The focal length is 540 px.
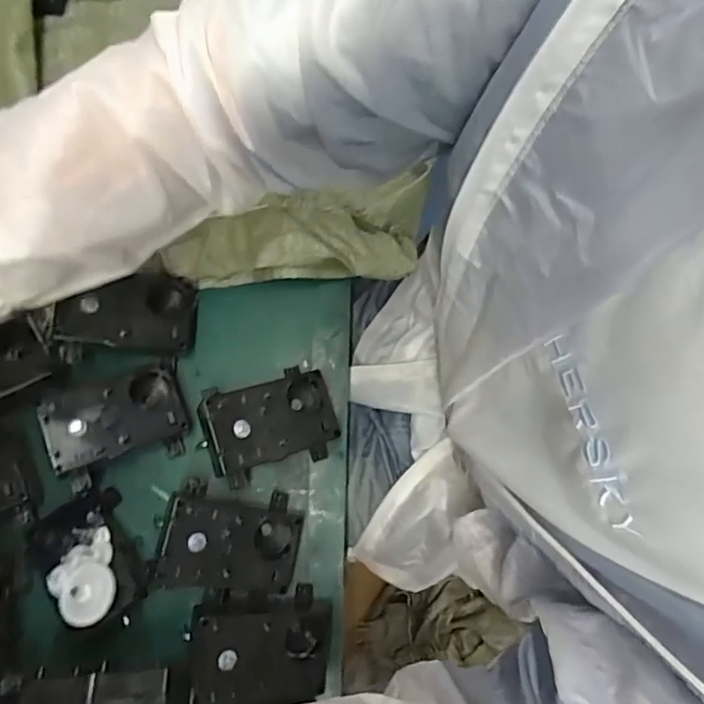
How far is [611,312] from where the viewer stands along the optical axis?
233mm

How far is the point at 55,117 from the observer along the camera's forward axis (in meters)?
0.283

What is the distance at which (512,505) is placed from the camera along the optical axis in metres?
0.343

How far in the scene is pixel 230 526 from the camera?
0.409 m

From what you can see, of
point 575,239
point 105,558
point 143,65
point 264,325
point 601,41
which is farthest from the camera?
point 264,325

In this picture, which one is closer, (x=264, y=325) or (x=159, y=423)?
(x=159, y=423)

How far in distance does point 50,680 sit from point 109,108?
1.301ft

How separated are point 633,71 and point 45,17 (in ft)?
1.805

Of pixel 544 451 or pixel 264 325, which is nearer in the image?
pixel 544 451

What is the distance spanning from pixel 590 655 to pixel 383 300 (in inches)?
16.20

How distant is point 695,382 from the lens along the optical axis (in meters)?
0.208

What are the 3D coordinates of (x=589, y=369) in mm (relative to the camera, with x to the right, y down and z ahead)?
(114, 8, 260)

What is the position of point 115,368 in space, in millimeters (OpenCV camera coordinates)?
(-201, 14, 462)

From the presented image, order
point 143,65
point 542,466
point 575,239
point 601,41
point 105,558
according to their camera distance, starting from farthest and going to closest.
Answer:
1. point 105,558
2. point 542,466
3. point 143,65
4. point 575,239
5. point 601,41

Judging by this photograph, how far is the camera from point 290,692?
404mm

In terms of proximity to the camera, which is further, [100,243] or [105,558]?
[105,558]

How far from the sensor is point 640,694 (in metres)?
0.250

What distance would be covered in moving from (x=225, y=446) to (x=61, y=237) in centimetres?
18.1

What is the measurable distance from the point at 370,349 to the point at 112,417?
26.2 centimetres

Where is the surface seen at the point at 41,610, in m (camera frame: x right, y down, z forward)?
(-0.246, 0.205, 0.430)

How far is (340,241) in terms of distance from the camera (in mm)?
462

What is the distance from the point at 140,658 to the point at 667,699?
35.1 centimetres

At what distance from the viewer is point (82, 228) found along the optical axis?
0.297 metres
